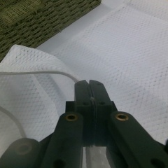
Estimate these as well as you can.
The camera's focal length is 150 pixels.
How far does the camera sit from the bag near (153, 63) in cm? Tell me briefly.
Approximately 25.9 cm.
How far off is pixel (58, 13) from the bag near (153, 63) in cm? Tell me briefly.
Around 22.2 cm, point to point.
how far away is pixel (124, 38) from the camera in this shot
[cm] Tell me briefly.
Estimated at 30.5 cm.
